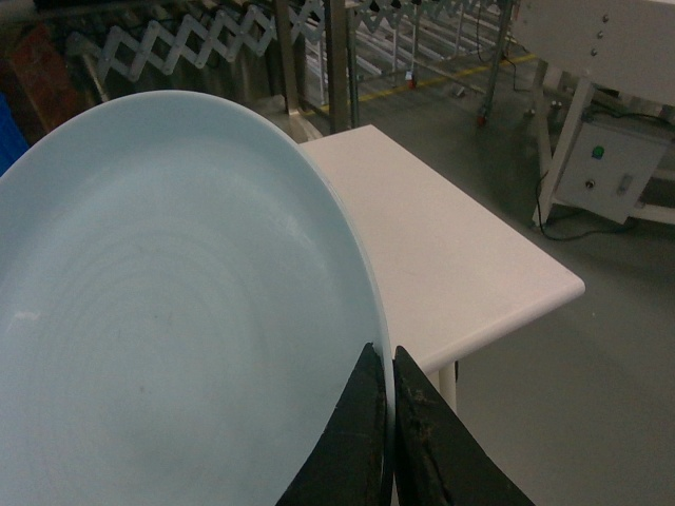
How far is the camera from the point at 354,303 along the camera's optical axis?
0.309ft

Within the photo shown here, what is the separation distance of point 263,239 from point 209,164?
33 mm

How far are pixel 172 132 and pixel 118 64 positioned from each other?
1620 mm

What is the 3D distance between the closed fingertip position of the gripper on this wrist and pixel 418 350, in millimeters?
346

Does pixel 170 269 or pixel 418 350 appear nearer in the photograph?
pixel 170 269

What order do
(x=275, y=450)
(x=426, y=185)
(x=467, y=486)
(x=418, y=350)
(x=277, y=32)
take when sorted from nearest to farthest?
(x=467, y=486), (x=275, y=450), (x=418, y=350), (x=426, y=185), (x=277, y=32)

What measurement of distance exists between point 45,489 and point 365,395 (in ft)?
0.38

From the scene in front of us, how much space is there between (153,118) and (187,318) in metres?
0.07

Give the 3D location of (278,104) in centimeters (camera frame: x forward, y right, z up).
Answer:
(160.5, -25.6, 60.5)

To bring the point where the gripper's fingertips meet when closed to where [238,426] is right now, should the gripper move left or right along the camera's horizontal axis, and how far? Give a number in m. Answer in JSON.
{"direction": "left", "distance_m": 0.039}

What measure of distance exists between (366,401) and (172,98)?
0.10 meters

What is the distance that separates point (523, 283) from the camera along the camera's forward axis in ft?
1.63

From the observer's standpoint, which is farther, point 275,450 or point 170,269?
point 170,269

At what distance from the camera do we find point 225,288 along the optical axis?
128 millimetres

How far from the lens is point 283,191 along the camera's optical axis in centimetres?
12.0

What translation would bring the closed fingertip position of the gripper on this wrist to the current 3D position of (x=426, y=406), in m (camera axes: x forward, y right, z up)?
(-0.025, 0.006, -0.003)

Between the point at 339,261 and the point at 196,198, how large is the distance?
0.06 meters

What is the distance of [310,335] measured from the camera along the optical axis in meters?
0.11

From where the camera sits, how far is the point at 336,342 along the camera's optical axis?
0.335 ft

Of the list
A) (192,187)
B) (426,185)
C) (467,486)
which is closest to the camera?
(467,486)

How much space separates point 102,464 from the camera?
12.8 cm

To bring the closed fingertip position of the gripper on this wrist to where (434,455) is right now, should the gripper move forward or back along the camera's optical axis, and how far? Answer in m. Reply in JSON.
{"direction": "back", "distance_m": 0.035}

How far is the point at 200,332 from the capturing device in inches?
5.04

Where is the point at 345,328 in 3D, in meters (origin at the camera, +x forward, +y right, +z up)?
(0.099, 0.000, -0.015)

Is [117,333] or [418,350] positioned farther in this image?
[418,350]

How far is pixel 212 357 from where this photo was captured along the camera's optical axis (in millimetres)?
125

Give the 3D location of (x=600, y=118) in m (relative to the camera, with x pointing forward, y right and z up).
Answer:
(1.449, 0.881, 0.501)
